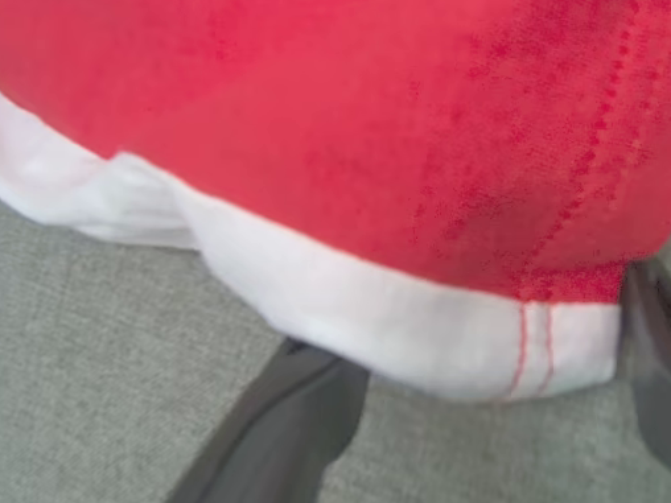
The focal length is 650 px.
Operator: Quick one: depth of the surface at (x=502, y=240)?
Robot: ~0.083m
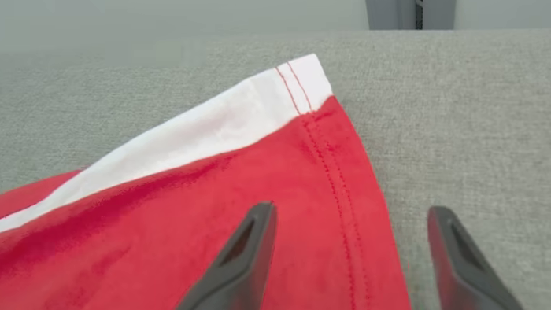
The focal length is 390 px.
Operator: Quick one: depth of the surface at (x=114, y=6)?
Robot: ~0.638m
